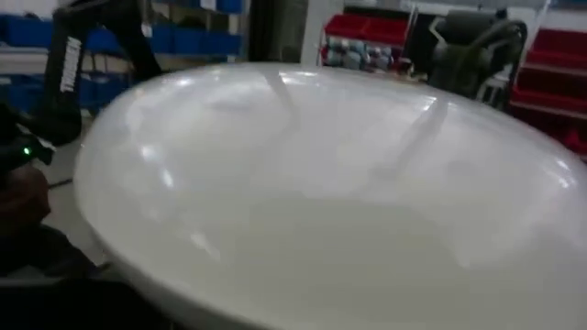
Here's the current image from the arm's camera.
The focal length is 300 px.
How far back from the lens is pixel <513, 43>? Use a full sentence.
Answer: The z-distance from the camera to pixel <513, 43> is 33.0cm.
From this vantage point, how far off is pixel <517, 49>? Use a full sentence.
Answer: The range from the camera to pixel <517, 49> is 33.8cm.
How far is pixel <467, 66> from where the picture was taken? Use a full sentence.
Answer: The range from the camera to pixel <467, 66> is 31.0cm.
